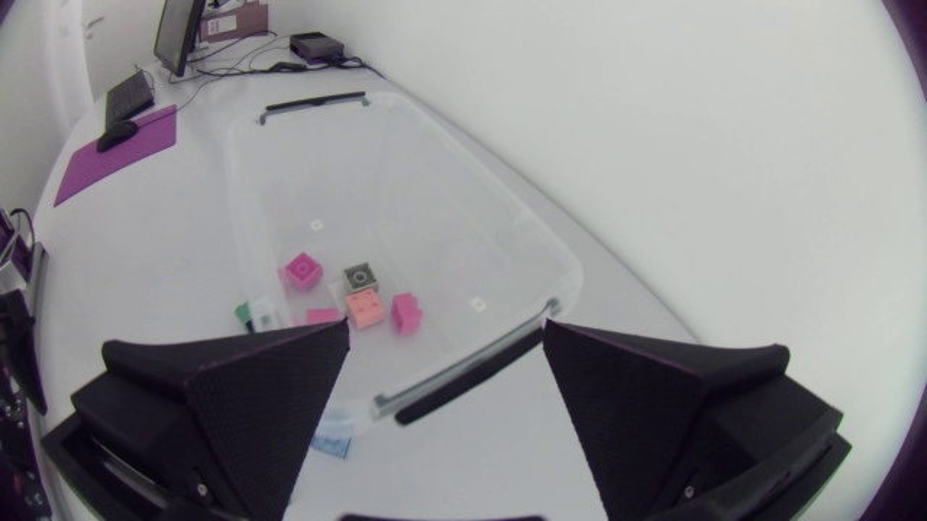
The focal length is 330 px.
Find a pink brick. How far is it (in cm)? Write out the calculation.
Location: (365, 308)
Endpoints: (357, 293), (371, 325)
Span in the image = sqrt((371 - 357)**2 + (325 - 293)**2) = 35 px
True span ~ 3.6 cm
Depth = focal length * true span / span in the image = 330 * 3.6 / 35 = 33.9 cm
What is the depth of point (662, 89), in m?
0.35
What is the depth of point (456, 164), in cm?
28.2
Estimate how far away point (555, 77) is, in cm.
48.0
